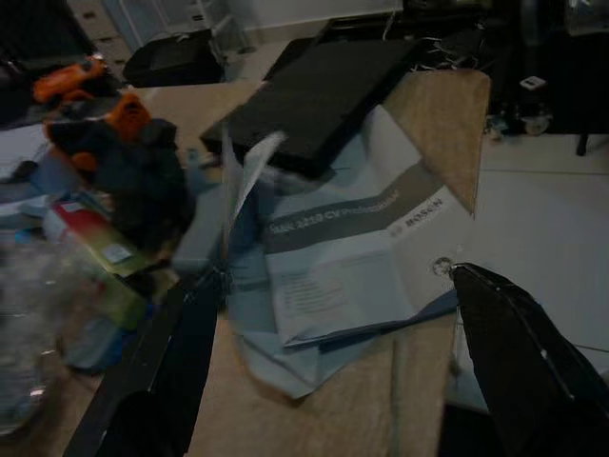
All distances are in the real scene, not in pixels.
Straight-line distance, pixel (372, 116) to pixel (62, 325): 12.2 inches.
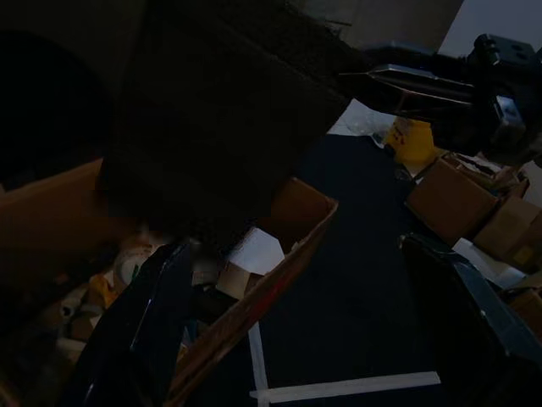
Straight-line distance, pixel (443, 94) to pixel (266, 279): 14.2 inches.
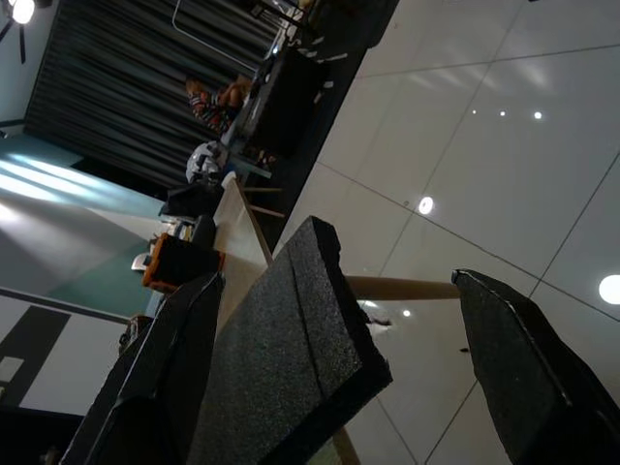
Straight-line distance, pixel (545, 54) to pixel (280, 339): 48.7 inches.
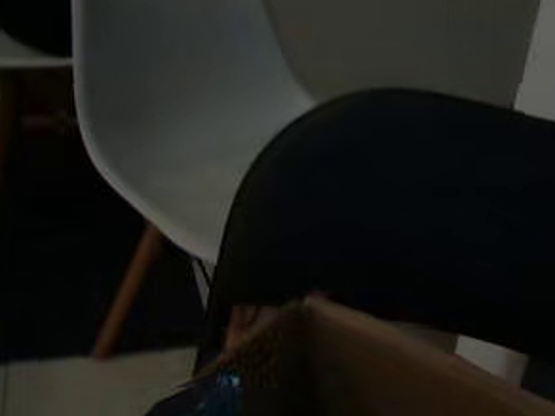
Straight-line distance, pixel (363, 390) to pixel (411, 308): 3.0 inches.
